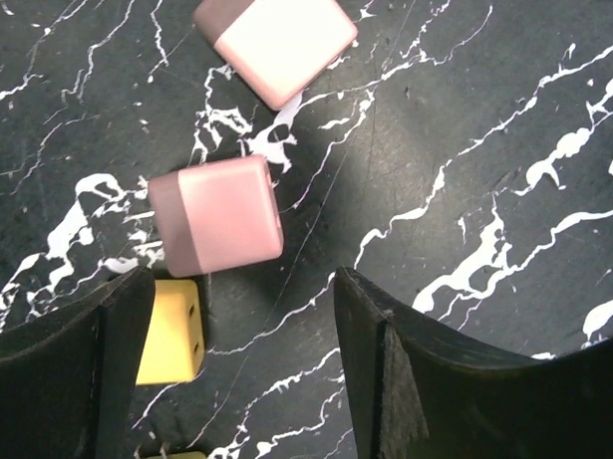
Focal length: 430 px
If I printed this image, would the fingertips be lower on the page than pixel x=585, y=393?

No

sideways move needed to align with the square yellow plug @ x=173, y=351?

Left by 0.029 m

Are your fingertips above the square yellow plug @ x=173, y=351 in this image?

Yes

